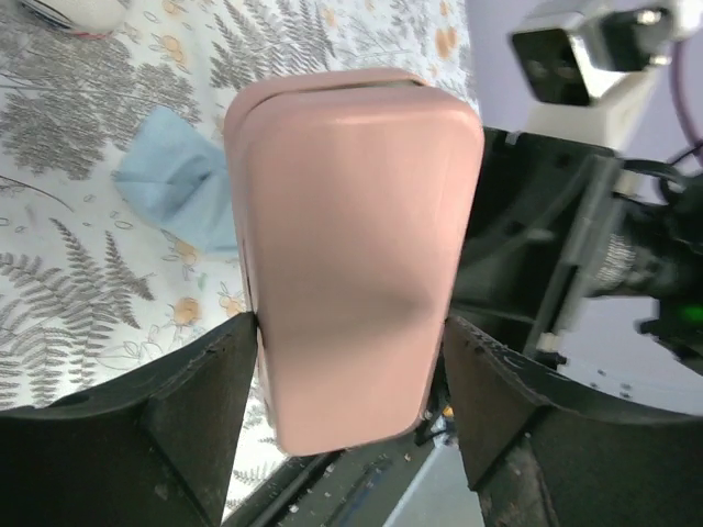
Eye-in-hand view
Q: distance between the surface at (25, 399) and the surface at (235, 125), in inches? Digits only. 7.9
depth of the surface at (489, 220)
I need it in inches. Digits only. 8.3
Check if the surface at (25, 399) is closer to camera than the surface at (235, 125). no
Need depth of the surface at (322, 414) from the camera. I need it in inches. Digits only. 6.5
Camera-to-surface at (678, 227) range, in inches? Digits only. 8.4
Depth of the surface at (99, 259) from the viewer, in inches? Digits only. 9.6
